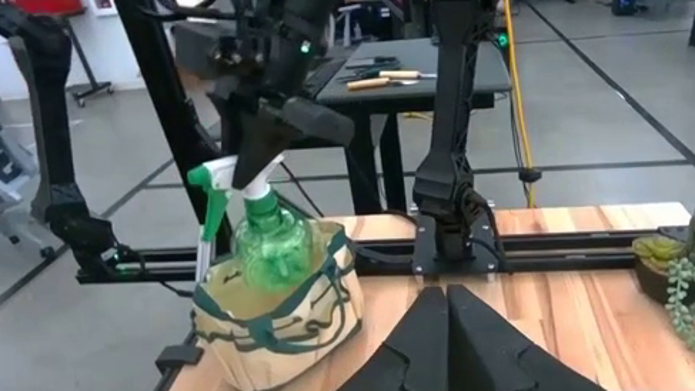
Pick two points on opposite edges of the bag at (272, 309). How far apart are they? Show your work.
True size ≈ 19.3 cm
Edge pixels: (209, 349), (353, 260)
Size in pixels = sqrt((353 - 209)^2 + (349 - 260)^2) = 169 px
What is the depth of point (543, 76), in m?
4.52
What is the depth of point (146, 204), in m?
2.99
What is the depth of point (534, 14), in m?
6.78
